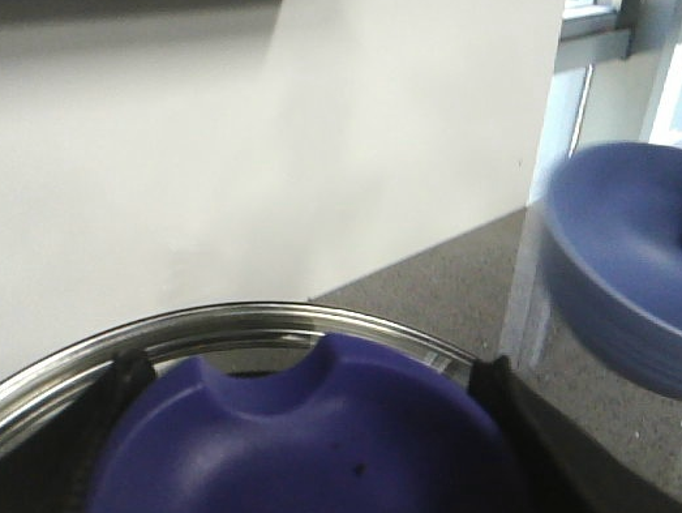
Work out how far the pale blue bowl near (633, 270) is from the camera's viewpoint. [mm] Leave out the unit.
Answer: 354
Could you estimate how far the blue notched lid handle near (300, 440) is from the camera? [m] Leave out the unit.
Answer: 0.09
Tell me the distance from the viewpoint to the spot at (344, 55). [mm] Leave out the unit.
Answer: 510
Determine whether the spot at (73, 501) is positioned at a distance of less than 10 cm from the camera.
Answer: Yes.
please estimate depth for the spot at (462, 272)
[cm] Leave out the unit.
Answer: 67
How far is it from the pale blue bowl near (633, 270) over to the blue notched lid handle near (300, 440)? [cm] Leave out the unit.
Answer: 31
